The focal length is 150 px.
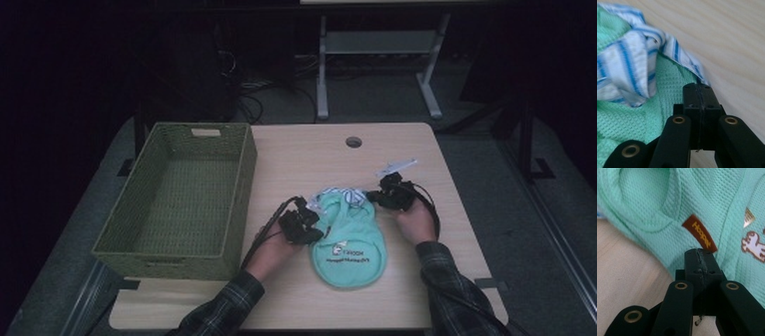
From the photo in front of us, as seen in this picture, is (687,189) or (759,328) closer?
(759,328)

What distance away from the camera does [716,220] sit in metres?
0.100

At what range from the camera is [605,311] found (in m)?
0.106

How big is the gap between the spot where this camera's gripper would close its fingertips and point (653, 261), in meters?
0.032

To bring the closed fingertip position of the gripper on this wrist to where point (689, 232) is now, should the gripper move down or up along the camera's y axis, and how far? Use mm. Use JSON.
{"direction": "up", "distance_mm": 20}

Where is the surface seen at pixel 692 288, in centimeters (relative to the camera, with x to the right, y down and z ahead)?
(0.5, 1.7, 6.8)

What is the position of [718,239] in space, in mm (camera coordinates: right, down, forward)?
(24, -8, 99)

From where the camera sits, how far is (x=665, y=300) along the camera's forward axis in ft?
0.199

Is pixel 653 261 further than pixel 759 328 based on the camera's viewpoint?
Yes

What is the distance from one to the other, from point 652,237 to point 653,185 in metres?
0.040

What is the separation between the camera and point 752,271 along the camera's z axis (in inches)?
3.75

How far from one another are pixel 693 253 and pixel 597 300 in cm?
7.6

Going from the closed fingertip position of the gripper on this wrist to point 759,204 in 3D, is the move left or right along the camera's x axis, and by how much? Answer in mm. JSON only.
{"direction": "right", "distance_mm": 47}

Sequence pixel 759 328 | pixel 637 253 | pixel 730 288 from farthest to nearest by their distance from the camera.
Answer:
pixel 637 253, pixel 730 288, pixel 759 328

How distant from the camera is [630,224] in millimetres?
110

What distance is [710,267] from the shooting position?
8.1 centimetres

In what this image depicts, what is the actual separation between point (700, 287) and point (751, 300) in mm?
24

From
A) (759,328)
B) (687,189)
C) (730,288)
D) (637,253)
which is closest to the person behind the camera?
(759,328)

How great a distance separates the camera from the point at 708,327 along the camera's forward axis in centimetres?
9.3

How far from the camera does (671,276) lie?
110 millimetres

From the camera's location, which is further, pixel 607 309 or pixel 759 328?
pixel 607 309

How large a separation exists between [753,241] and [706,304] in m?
0.056

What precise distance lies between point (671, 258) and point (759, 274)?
0.057 m

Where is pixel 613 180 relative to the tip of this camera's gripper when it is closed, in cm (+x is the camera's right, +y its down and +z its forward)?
(-6.4, -6.4, 0.6)

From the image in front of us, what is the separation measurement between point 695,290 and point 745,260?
0.043 meters

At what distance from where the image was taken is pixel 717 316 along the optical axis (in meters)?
0.076

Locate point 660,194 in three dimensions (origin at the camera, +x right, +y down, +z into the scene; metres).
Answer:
(-0.014, -0.040, 0.106)
